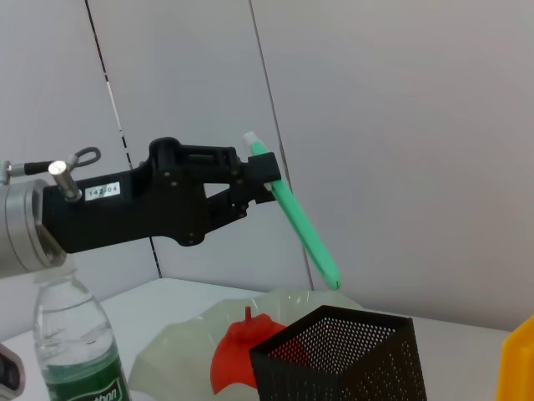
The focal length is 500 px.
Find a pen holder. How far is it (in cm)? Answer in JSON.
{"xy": [338, 354], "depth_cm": 35.0}
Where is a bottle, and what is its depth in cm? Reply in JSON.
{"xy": [77, 351], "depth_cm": 39.4}
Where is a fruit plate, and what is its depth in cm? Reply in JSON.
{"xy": [171, 368], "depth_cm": 49.3}
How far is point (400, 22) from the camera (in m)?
0.502
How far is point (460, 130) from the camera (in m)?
0.488
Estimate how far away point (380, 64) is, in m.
0.531
